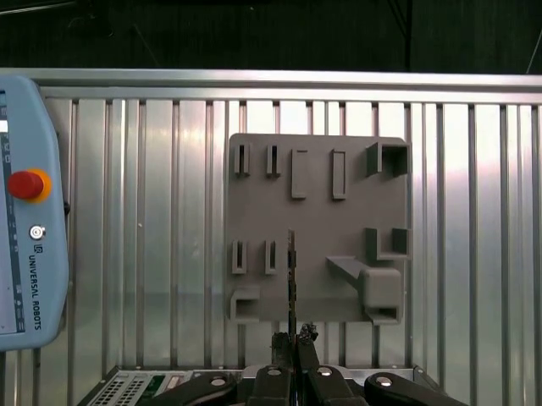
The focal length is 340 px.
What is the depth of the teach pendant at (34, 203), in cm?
36.7
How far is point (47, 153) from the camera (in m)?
0.355
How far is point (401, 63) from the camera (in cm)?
123.5
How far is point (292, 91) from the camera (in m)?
0.401
